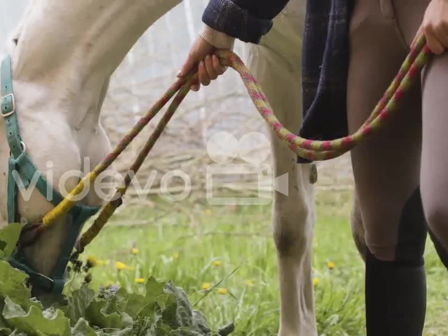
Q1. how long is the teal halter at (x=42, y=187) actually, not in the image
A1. 2 ft

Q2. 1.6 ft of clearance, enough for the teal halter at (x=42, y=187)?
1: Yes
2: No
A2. 1

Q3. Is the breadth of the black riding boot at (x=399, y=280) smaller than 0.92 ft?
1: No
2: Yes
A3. 2

